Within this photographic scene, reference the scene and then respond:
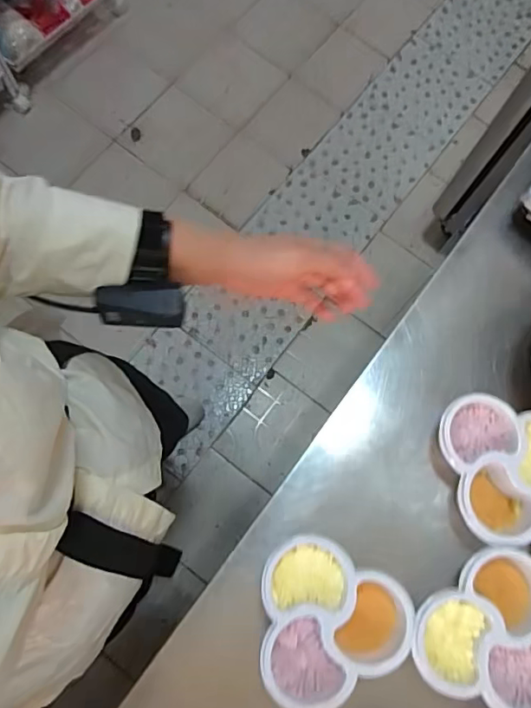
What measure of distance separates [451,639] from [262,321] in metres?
0.969

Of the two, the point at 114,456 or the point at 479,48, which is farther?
the point at 479,48

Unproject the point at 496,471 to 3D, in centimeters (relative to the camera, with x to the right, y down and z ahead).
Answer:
(23.4, 11.9, 53.2)

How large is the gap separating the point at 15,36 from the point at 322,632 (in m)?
1.450

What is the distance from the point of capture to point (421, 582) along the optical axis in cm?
49.9

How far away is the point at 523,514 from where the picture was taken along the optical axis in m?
0.537

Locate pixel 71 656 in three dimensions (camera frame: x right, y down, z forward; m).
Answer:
(-0.155, 0.242, 0.425)

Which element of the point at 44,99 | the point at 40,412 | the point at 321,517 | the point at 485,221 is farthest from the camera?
the point at 44,99

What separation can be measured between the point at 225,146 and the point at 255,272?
119.8 centimetres

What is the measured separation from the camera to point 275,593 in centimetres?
48.4

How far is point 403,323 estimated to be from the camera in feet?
1.981

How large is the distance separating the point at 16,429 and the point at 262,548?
1.124ft

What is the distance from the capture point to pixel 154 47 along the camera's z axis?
156.6 cm

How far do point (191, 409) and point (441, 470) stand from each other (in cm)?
82.9

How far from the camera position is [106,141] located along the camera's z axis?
1458 mm

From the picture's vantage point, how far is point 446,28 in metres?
1.636

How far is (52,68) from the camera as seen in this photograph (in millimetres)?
1507

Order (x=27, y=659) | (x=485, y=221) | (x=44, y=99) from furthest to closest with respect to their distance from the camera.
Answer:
(x=44, y=99) → (x=485, y=221) → (x=27, y=659)

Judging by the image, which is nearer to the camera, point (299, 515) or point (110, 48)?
point (299, 515)

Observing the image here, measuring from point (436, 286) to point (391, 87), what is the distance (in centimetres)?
119.0

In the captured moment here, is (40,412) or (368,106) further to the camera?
(368,106)

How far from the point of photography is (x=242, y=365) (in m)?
1.351

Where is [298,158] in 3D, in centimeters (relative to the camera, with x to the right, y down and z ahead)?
(9.4, -55.3, 149.6)
